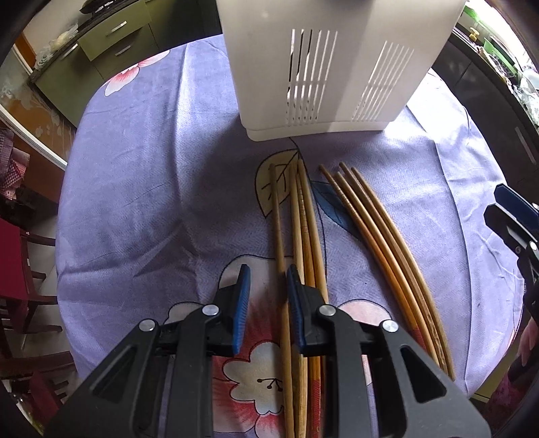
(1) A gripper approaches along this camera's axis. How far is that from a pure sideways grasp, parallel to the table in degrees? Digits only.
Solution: 75
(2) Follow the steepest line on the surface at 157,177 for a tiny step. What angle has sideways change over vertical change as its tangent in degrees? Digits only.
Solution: 90
